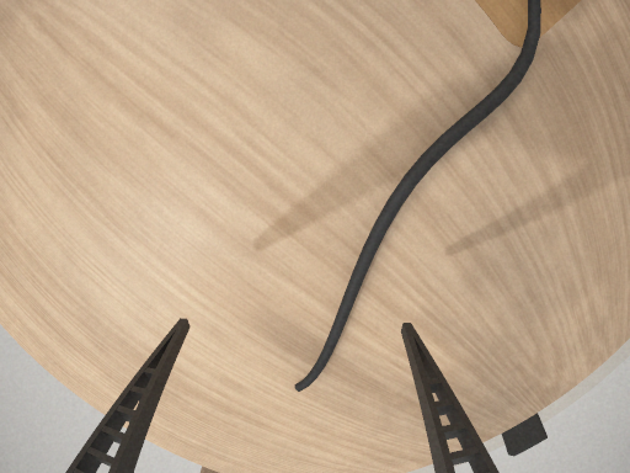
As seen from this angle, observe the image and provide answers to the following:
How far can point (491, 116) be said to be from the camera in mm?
90

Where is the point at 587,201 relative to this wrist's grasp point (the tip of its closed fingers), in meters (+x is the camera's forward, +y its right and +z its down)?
(0.001, 0.155, -0.053)

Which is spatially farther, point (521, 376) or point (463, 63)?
point (521, 376)

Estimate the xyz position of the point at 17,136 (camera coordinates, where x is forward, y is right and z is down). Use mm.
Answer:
(96, -184, -62)

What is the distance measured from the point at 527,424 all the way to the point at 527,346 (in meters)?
1.07

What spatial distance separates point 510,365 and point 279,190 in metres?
0.20

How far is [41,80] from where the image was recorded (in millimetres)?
83

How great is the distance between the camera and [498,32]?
7.3 centimetres

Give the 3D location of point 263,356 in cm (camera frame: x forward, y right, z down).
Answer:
(15.8, -3.1, 7.2)

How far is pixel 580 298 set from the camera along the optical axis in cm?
13.1

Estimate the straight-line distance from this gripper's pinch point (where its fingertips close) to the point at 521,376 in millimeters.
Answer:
209

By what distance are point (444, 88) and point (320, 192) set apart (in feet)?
0.21

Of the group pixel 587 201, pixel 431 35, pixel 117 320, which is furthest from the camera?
pixel 117 320

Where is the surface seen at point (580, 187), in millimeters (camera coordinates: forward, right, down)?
(98, 136, -25)

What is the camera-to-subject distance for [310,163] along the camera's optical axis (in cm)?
10.4

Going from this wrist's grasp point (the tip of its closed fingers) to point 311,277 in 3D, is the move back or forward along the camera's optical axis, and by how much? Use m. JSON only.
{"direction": "forward", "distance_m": 0.029}

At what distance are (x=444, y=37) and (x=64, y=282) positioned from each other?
0.859 ft

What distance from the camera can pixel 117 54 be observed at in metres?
0.08

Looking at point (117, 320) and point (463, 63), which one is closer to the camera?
point (463, 63)

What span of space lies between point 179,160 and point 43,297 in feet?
0.67

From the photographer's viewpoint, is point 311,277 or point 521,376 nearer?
point 311,277

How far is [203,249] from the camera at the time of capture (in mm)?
125

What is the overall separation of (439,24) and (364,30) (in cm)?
2.9

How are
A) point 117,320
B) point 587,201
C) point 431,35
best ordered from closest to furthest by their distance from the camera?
point 431,35 → point 587,201 → point 117,320

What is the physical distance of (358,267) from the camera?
11.8 centimetres

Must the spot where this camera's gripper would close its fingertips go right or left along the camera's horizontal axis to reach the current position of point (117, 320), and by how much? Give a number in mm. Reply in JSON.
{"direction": "left", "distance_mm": 129}

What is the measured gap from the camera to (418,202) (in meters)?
0.11
